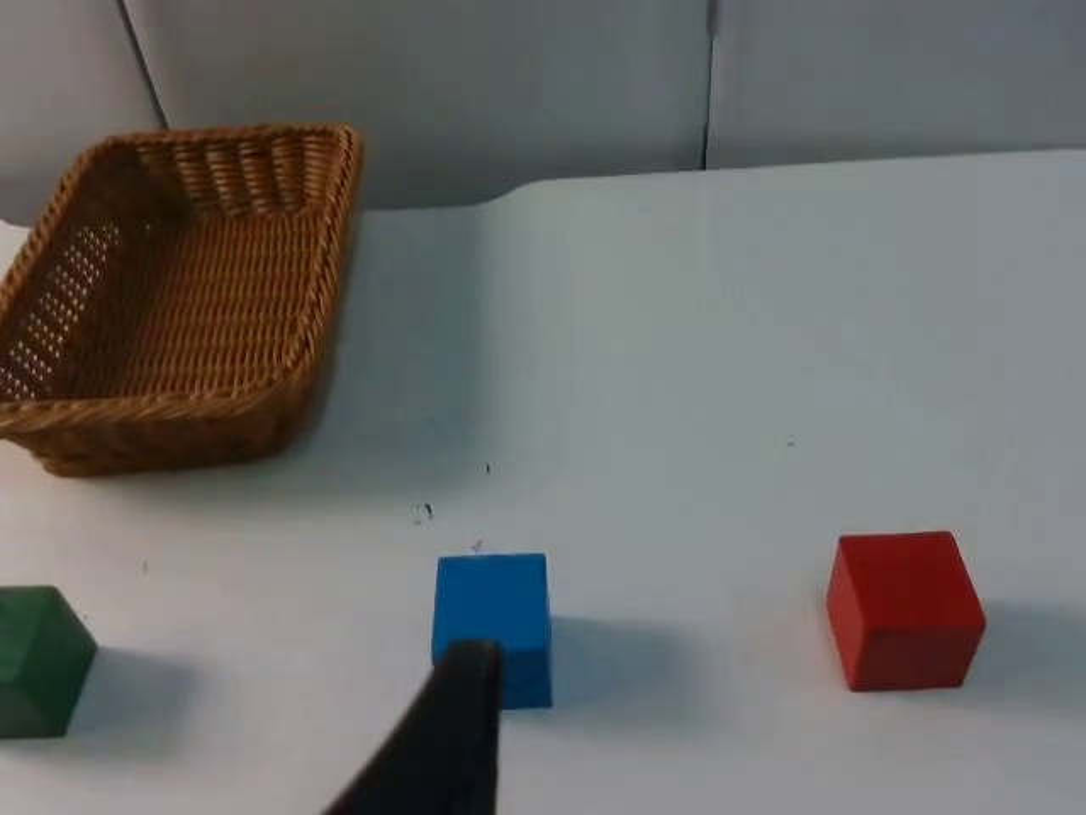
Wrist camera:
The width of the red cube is 6.7 centimeters.
